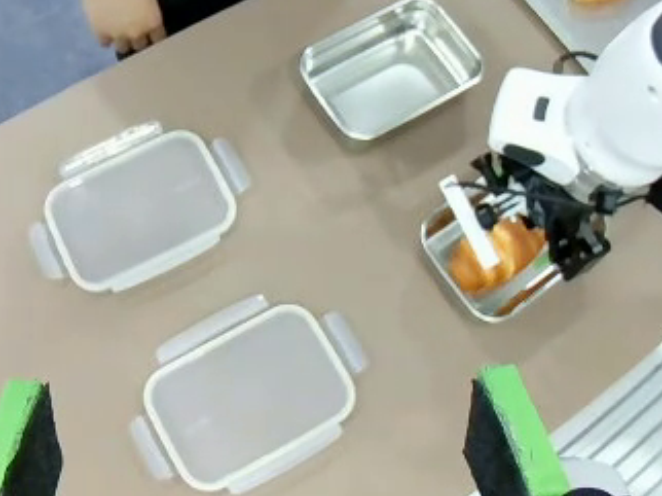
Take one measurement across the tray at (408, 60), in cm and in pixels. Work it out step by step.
Physical size ≈ 12.2 cm
Opposite edges: (366, 19), (416, 116)
Size in pixels = √((416 - 366)² + (116 - 19)²) = 109 px
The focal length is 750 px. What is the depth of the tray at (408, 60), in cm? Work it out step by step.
Depth = focal length · physical size / size in pixels = 750 · 12.2 / 109 = 83.9 cm
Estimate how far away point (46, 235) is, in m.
0.761
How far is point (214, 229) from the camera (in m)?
0.761
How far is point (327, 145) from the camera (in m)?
0.808
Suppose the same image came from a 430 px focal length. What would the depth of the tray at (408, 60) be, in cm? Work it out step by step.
Depth = focal length · physical size / size in pixels = 430 · 12.2 / 109 = 48.1 cm
